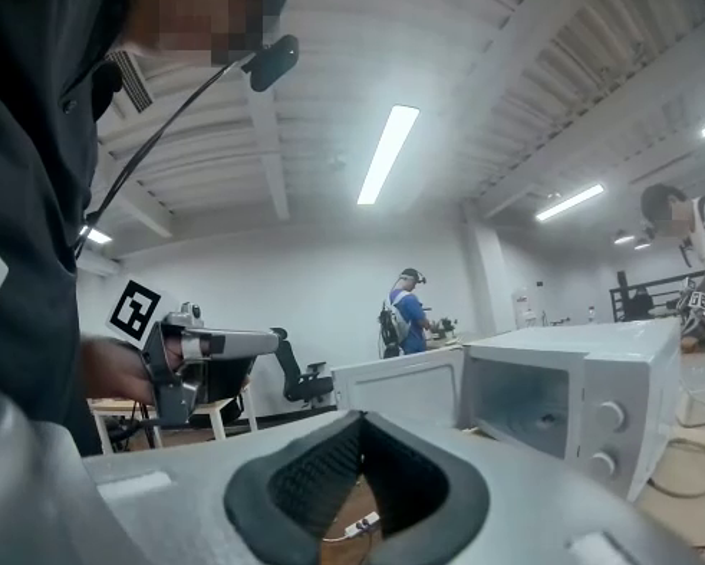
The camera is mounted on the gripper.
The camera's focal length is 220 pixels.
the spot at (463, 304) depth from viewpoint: 10 ft
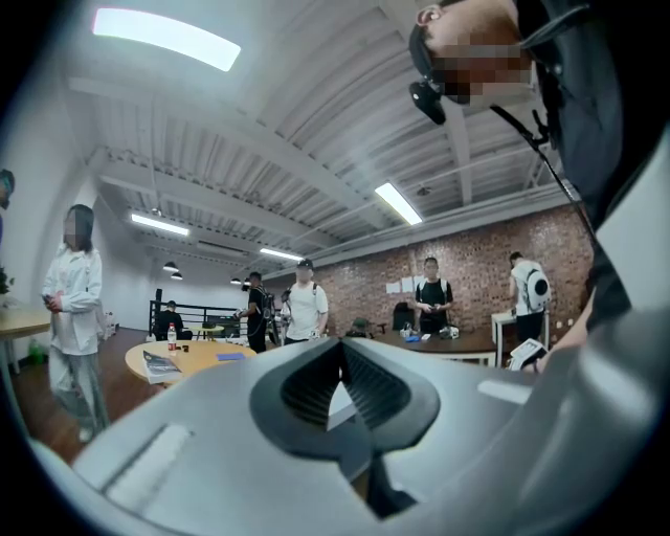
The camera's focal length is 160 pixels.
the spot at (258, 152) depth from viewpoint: 4 ft
